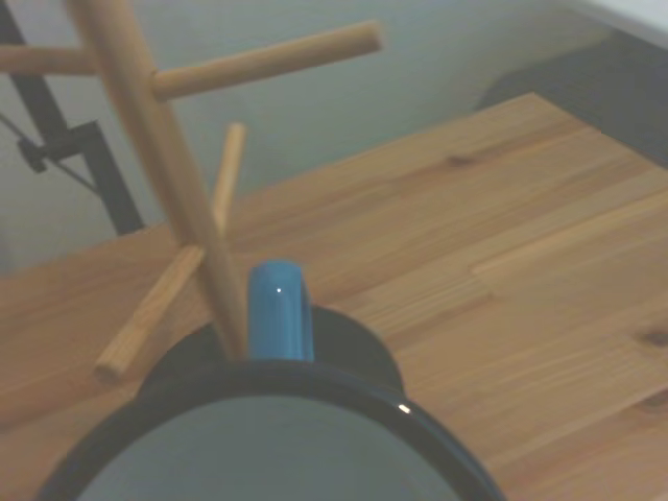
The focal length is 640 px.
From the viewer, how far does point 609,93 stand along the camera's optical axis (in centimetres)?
105.4

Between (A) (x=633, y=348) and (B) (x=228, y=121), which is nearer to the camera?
(A) (x=633, y=348)

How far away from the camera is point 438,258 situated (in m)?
0.447

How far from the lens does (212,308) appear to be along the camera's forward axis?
293 millimetres

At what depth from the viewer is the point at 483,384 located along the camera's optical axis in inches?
14.20

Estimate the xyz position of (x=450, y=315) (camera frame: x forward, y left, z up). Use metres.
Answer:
(0.404, -0.074, -0.039)

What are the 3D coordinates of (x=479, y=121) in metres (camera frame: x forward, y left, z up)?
(0.579, -0.132, 0.119)

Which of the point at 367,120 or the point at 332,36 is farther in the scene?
the point at 367,120

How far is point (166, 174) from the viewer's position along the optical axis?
0.241m

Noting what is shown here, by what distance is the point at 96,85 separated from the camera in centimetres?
75.0

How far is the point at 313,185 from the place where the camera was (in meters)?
0.543

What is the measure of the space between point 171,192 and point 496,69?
2.632 ft

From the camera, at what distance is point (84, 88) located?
74.5 centimetres

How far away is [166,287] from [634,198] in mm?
360

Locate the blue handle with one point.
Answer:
(279, 310)

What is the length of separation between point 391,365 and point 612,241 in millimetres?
182

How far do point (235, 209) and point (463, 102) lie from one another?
546 mm

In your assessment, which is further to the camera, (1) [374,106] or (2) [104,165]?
(1) [374,106]
